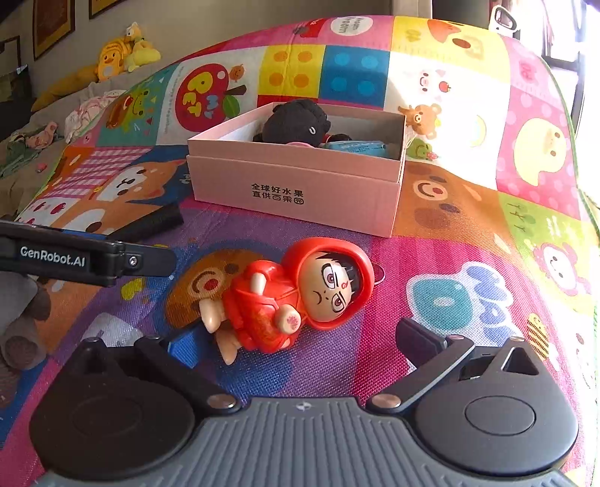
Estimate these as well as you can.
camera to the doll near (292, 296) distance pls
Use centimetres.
11.9
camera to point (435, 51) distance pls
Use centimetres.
31.1
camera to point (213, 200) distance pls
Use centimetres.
27.0
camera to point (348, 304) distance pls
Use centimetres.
12.9
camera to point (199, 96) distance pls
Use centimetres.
41.5
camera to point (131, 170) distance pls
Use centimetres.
37.1
